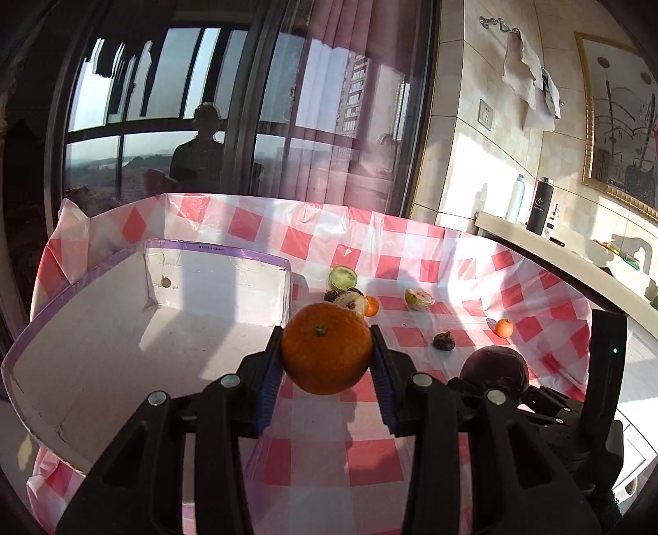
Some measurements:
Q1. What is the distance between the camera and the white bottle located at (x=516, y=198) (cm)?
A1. Around 66.5 centimeters.

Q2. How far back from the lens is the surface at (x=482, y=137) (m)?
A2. 0.635 meters from the camera.

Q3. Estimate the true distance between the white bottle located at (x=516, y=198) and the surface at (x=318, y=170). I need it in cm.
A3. roughly 67.0 centimeters

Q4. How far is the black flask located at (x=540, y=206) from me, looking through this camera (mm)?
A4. 593 millimeters, roughly.

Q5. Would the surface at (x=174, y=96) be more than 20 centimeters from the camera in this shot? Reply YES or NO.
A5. YES.

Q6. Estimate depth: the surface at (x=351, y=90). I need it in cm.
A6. It's about 55.3 centimeters away.

